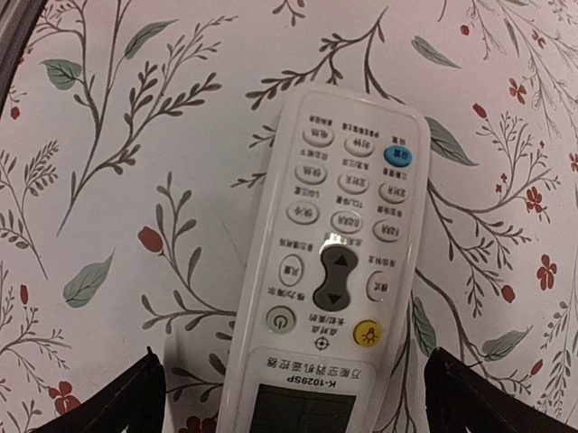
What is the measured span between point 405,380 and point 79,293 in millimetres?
131

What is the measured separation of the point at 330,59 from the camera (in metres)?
0.115

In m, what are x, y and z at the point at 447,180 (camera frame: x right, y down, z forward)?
(0.063, -0.013, 0.112)

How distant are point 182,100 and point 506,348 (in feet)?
0.568

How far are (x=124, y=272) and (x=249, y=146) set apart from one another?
2.58 inches

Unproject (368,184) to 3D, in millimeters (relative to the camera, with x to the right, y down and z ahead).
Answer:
(23, -9, 87)

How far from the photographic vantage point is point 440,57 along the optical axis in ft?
0.392

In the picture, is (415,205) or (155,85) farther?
(155,85)

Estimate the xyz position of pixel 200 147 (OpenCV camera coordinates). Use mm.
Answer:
(-33, -24, 107)

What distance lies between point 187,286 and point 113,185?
1.88 inches

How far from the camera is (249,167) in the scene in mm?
108

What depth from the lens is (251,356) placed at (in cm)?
8.0

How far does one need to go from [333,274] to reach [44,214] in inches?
4.59

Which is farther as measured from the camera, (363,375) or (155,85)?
(155,85)

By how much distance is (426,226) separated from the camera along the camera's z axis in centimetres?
10.9

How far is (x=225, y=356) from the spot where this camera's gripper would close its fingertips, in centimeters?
2.5

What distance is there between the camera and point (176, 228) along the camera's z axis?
0.339 ft

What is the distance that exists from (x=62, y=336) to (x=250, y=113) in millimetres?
118

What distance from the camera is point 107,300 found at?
0.098 meters

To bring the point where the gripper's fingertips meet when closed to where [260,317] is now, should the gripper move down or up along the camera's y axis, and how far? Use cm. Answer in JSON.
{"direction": "up", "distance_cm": 2.4}

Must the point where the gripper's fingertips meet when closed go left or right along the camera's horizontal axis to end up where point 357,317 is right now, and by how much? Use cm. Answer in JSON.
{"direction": "right", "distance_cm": 1.7}

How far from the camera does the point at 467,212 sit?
0.111 meters

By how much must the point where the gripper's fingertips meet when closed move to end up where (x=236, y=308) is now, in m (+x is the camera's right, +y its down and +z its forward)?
(-0.020, -0.020, 0.008)

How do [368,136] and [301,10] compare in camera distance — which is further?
[301,10]

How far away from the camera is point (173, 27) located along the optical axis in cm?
11.3
